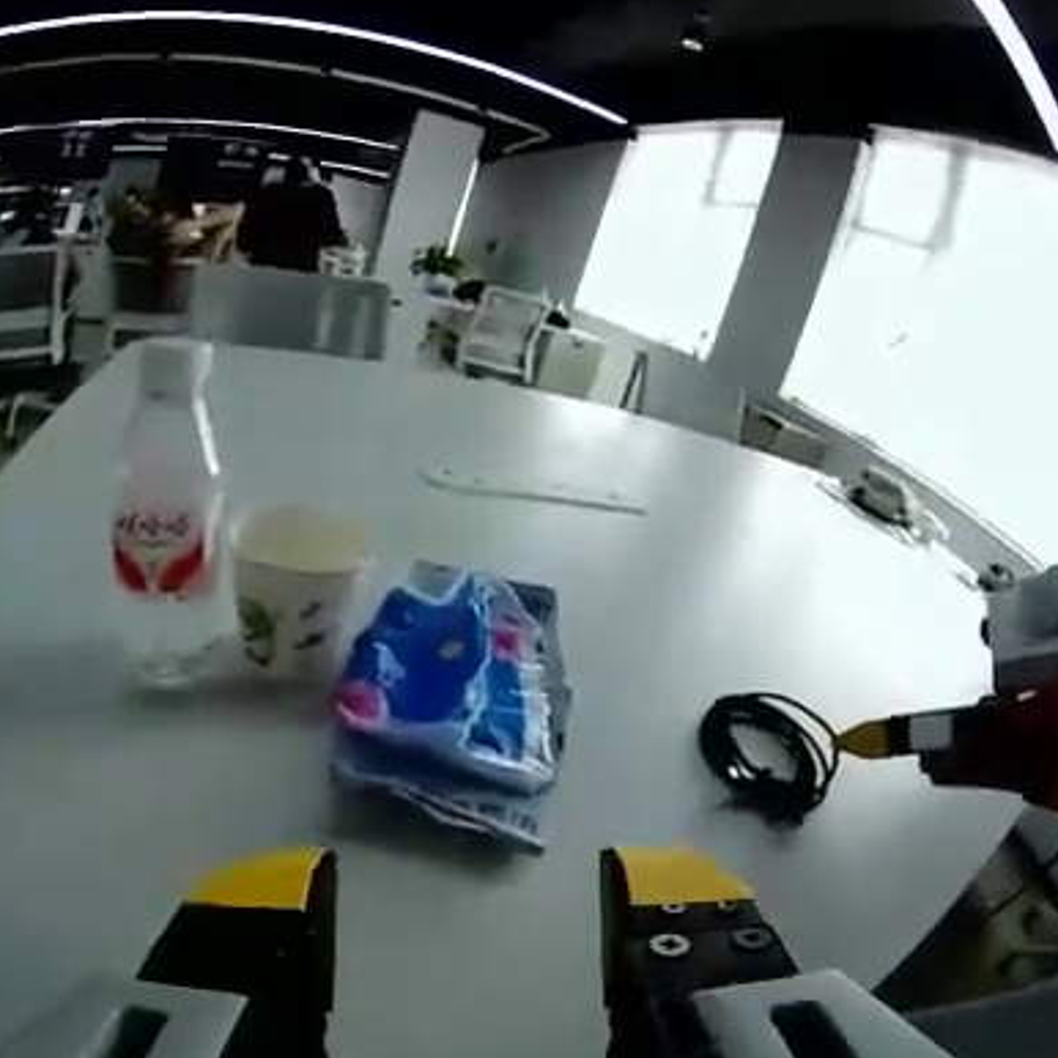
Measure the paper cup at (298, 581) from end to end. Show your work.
Physical span: about 9.1 cm
Opposite edges: (298, 508), (298, 678)
Apparent span = 678 - 508 = 170 px
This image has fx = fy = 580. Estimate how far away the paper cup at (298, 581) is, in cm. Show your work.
Distance = focal length * physical span / apparent span = 580 * 9.1 / 170 = 31.0 cm
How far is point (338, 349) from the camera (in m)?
1.109
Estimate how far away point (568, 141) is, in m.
4.313
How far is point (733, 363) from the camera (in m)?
2.975
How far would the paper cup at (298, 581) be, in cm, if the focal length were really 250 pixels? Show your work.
Distance = focal length * physical span / apparent span = 250 * 9.1 / 170 = 13.4 cm
